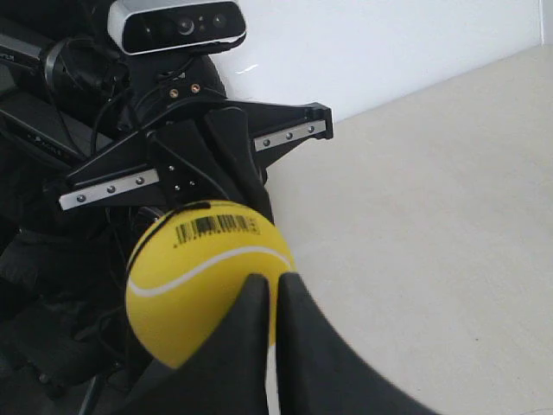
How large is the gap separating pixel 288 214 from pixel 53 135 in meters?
0.355

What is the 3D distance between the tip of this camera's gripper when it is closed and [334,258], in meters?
0.415

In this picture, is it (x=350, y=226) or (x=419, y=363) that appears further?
(x=350, y=226)

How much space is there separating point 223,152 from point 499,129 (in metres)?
0.594

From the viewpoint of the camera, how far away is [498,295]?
40.1cm

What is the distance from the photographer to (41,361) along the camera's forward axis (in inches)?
40.42

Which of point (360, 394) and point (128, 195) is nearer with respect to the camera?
point (360, 394)

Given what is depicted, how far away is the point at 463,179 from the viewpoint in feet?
1.911

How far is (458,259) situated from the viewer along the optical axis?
456 millimetres

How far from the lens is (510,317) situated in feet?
1.236

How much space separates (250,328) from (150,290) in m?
0.041

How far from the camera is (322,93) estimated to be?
2.807 feet

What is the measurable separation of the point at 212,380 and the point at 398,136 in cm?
74.1

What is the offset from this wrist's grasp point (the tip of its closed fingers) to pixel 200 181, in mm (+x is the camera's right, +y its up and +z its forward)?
(-36, 36, 88)

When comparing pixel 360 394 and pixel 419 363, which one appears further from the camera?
pixel 419 363

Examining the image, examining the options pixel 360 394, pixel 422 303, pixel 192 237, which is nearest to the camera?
pixel 360 394

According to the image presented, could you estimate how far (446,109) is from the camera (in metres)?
0.791

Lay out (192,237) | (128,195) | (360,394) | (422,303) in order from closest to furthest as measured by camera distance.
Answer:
(360,394) < (192,237) < (128,195) < (422,303)

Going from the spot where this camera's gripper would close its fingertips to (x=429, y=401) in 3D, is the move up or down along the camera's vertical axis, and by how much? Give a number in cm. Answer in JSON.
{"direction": "down", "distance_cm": 13.4}

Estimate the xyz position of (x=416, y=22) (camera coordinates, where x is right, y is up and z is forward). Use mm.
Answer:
(272, 320, 825)

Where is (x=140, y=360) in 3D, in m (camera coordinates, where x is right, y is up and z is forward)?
(-0.150, -0.191, 0.479)

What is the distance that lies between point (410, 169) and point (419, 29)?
34.1 cm

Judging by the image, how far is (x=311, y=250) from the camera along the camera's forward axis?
1.818 ft

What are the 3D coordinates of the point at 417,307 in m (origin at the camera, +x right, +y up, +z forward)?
(0.139, -0.115, 0.419)

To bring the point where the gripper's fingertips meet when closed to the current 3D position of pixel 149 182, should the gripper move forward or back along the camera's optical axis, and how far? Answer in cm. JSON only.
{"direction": "forward", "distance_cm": 11.1}

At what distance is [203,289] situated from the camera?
114 millimetres

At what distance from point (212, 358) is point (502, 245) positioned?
0.455m
